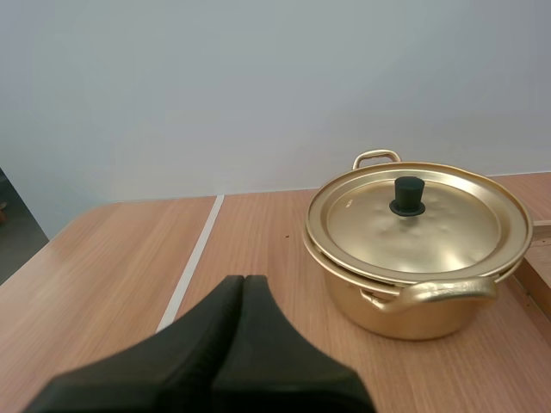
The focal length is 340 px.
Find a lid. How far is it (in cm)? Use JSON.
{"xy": [410, 223], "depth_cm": 25.3}
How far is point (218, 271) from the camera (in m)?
0.353
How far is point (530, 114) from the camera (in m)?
0.411
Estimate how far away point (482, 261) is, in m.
0.225
